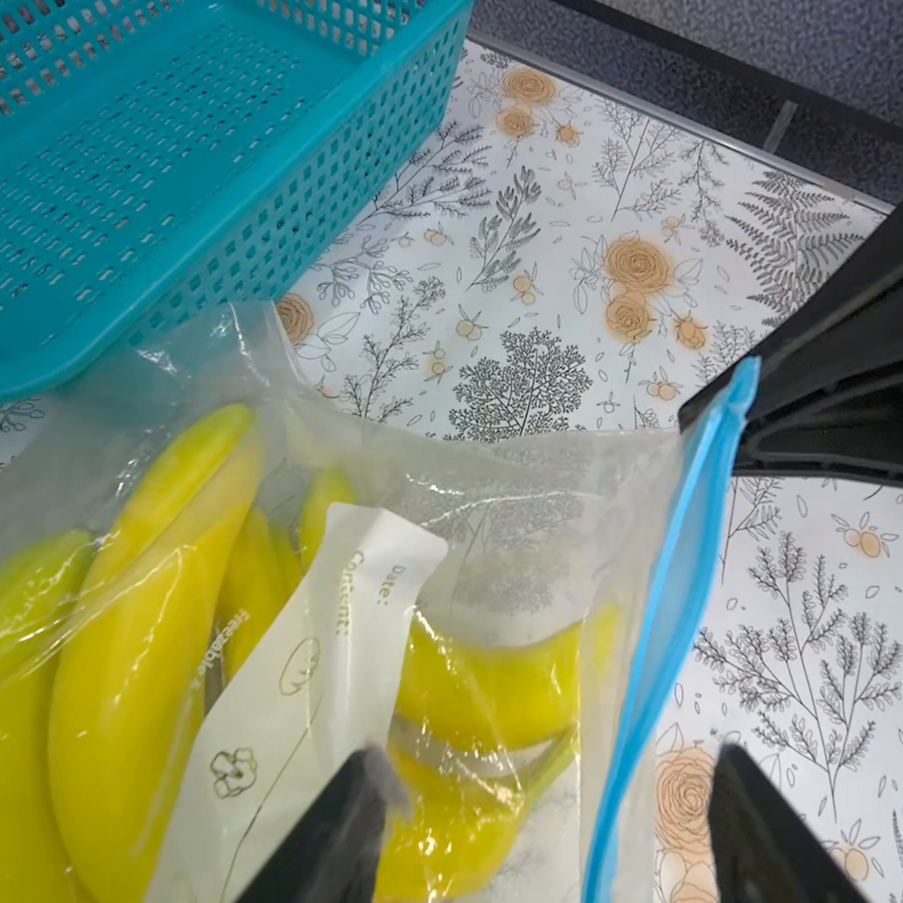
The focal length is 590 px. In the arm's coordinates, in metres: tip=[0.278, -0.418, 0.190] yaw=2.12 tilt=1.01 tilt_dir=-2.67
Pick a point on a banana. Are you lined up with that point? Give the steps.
Banana: pixel (129, 690)
Where the gripper would land if lowered vertically: (493, 799)
Error right in the image ≈ -0.107 m
Error up in the image ≈ 0.024 m
Image right, in the arm's axes = (cos(yaw), sin(yaw)) = (cos(2.12), sin(2.12)) = (-0.522, 0.853)
Image up, in the arm's axes = (-sin(yaw), cos(yaw)) = (-0.853, -0.522)
Move = error right × image right + error up × image up = -0.107 × (-0.522, 0.853) + 0.024 × (-0.853, -0.522) = (0.035, -0.104) m
New position = tip + move = (0.278, -0.418) + (0.035, -0.104) = (0.313, -0.522) m
Length of the move = √(0.035² + (-0.104)²) = 0.110 m
Lined up (within 0.02 m)? 0.110 ≥ 0.02, so no
